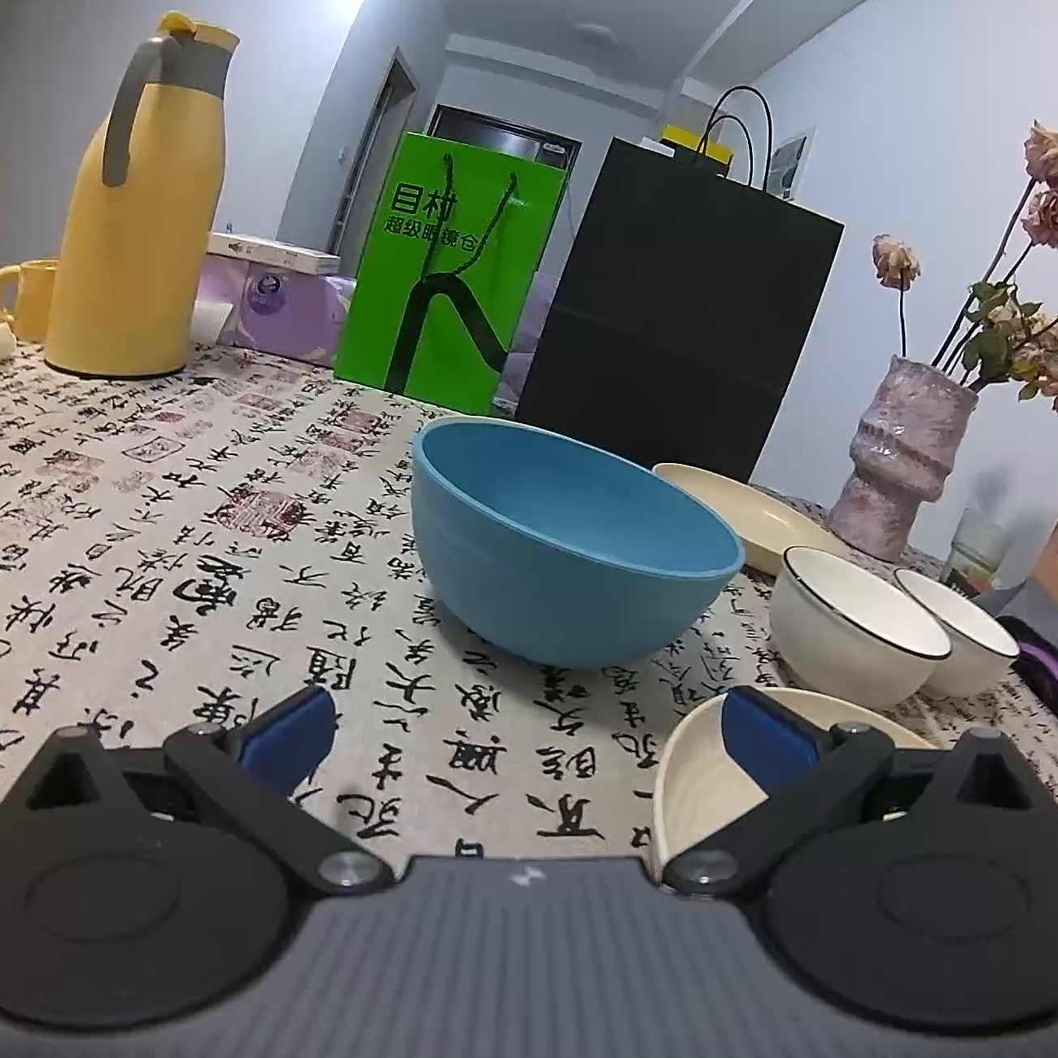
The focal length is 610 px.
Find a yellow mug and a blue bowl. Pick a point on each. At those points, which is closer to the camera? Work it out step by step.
Yellow mug: at (28, 317), depth ≈ 43.1 cm
Blue bowl: at (575, 560), depth ≈ 20.4 cm
Comparison: 20.4 < 43.1
Closer: blue bowl
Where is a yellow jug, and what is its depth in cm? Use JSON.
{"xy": [146, 192], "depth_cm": 35.6}
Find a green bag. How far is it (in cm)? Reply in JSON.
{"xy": [462, 218], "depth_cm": 56.4}
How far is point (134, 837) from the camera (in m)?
0.054
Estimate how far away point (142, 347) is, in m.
0.426
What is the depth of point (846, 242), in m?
1.552
